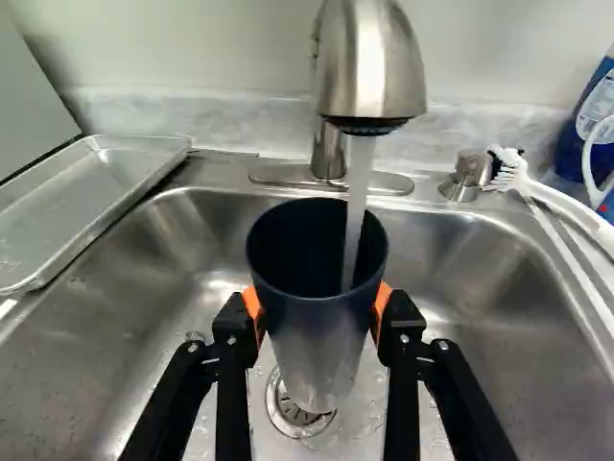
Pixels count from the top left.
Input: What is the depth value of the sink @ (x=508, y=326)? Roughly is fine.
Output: ~0.30 m
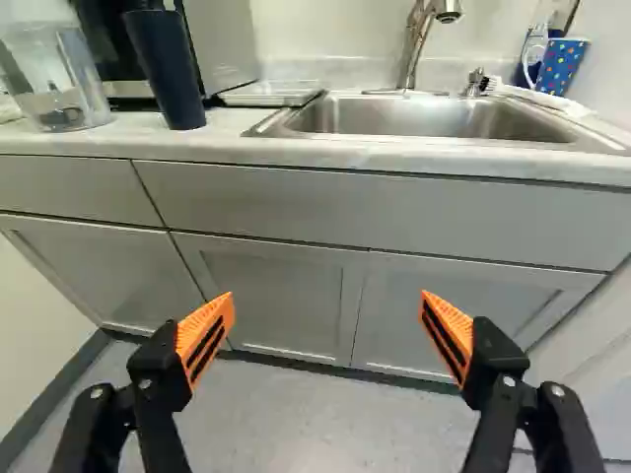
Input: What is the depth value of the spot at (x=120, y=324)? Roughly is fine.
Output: ~0.85 m
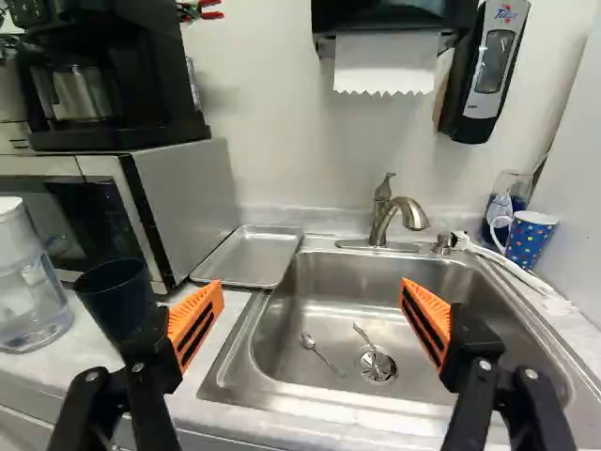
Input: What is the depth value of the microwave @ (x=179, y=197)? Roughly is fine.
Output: ~0.50 m
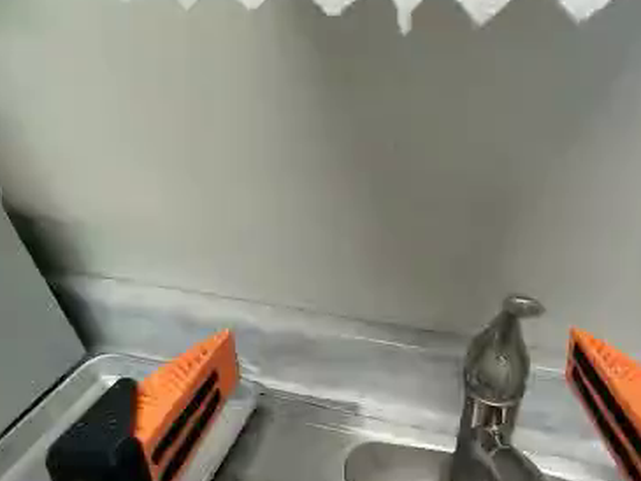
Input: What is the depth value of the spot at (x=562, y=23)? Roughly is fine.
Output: ~0.25 m
